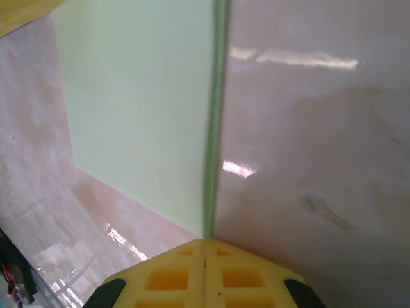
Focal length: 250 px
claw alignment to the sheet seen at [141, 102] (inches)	1.0 to the left and 2.0 up
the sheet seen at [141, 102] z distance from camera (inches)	3.7
